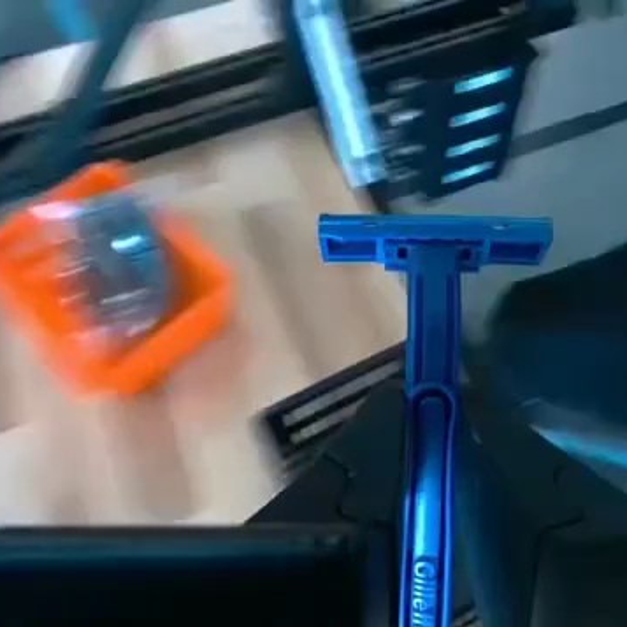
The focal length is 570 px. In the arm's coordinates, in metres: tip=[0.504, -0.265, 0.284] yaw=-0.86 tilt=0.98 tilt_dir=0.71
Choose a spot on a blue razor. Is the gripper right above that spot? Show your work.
Blue razor: at (427, 301)
Where the gripper would land: (427, 420)
Gap right in the picture ~ -0.001 m
Gap up in the picture ~ 0.013 m
Picture right, in the arm's axes = (cos(yaw), sin(yaw)) = (cos(-0.86), sin(-0.86)) = (0.652, -0.758)
Picture up, in the arm's axes = (-sin(yaw), cos(yaw)) = (0.758, 0.652)
Move = gap right * picture right + gap up * picture up = -0.001 * (0.652, -0.758) + 0.013 * (0.758, 0.652) = (0.009, 0.009) m
Goal = tip + move = (0.504, -0.265) + (0.009, 0.009) = (0.513, -0.256) m
Length of the move = sqrt(0.009**2 + 0.009**2) = 0.013 m
Lined up (within 0.02 m)? 0.013 < 0.02, so yes
